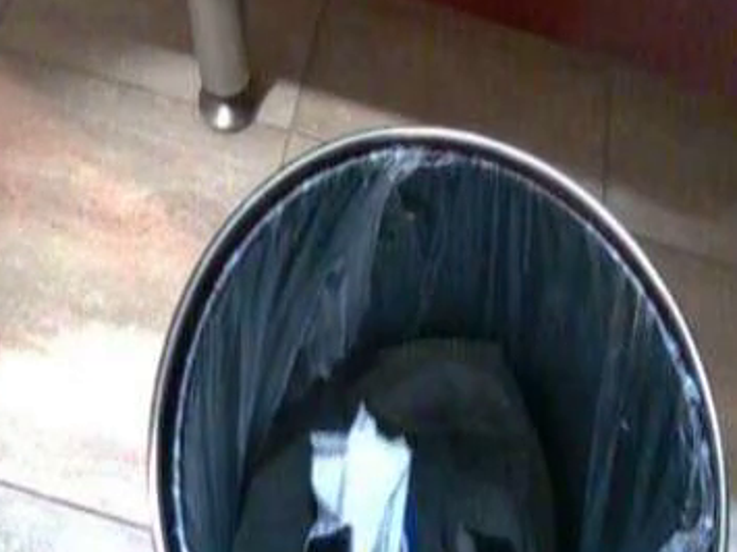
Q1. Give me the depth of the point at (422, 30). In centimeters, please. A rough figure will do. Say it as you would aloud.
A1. Sixty-nine centimetres.

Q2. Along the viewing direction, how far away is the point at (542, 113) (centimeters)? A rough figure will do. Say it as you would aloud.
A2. Sixty-seven centimetres.

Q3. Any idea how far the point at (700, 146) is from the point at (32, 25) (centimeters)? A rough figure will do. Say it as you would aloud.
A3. Sixty-five centimetres.

